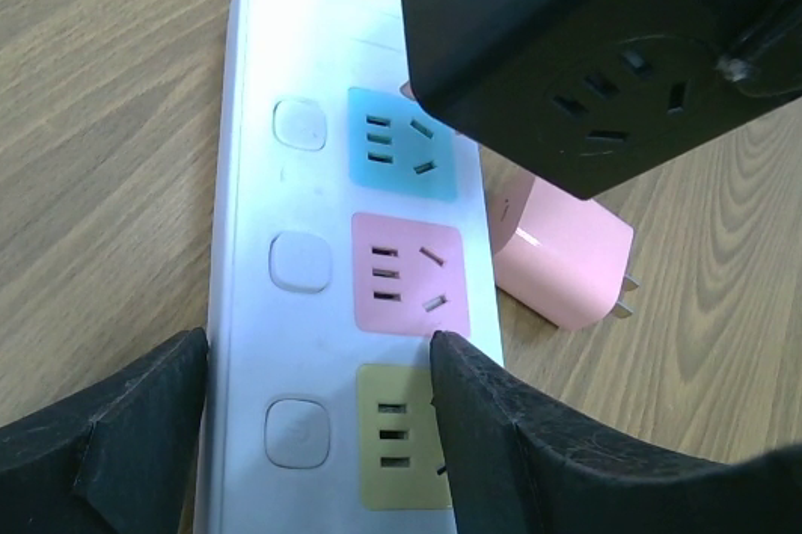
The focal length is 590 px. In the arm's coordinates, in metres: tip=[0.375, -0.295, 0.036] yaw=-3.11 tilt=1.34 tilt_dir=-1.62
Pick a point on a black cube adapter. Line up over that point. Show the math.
Black cube adapter: at (594, 42)
Going straight down, the gripper lands at: (318, 342)
Offset right in the image: about 0.020 m
Offset up in the image: about 0.024 m
Image right, in the arm's axes = (cos(yaw), sin(yaw)) = (cos(-3.11), sin(-3.11)) = (-1.000, -0.032)
Image up, in the arm's axes = (-sin(yaw), cos(yaw)) = (0.032, -1.000)
Move = offset right * image right + offset up * image up = 0.020 * (-1.000, -0.032) + 0.024 * (0.032, -1.000) = (-0.019, -0.025) m
Goal = tip + move = (0.375, -0.295) + (-0.019, -0.025) = (0.356, -0.320) m
Length of the move = sqrt((-0.019)^2 + (-0.025)^2) = 0.031 m
Lined up before moving (within 0.02 m)? 0.031 >= 0.02, so no
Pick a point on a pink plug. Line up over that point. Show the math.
Pink plug: at (560, 246)
Going straight down, the gripper lands at: (318, 342)
Offset right in the image: about 0.078 m
Offset up in the image: about 0.040 m
Image right, in the arm's axes = (cos(yaw), sin(yaw)) = (cos(-3.11), sin(-3.11)) = (-1.000, -0.032)
Image up, in the arm's axes = (-sin(yaw), cos(yaw)) = (0.032, -1.000)
Move = offset right * image right + offset up * image up = 0.078 * (-1.000, -0.032) + 0.040 * (0.032, -1.000) = (-0.077, -0.042) m
Goal = tip + move = (0.375, -0.295) + (-0.077, -0.042) = (0.298, -0.337) m
Length of the move = sqrt((-0.077)^2 + (-0.042)^2) = 0.088 m
Lined up before moving (within 0.02 m)? 0.088 >= 0.02, so no
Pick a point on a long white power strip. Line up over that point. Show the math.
Long white power strip: at (353, 254)
Going straight down, the gripper lands at: (318, 342)
Offset right in the image: about 0.006 m
Offset up in the image: about 0.022 m
Image right, in the arm's axes = (cos(yaw), sin(yaw)) = (cos(-3.11), sin(-3.11)) = (-1.000, -0.032)
Image up, in the arm's axes = (-sin(yaw), cos(yaw)) = (0.032, -1.000)
Move = offset right * image right + offset up * image up = 0.006 * (-1.000, -0.032) + 0.022 * (0.032, -1.000) = (-0.005, -0.022) m
Goal = tip + move = (0.375, -0.295) + (-0.005, -0.022) = (0.370, -0.317) m
Length of the move = sqrt((-0.005)^2 + (-0.022)^2) = 0.023 m
Lined up before moving (within 0.02 m)? 0.023 >= 0.02, so no
